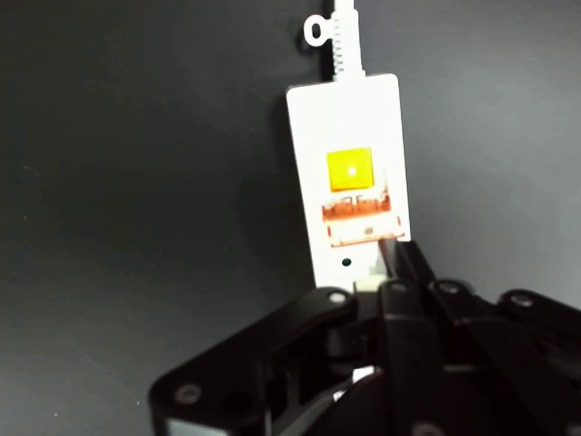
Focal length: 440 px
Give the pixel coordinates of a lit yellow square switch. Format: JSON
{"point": [350, 169]}

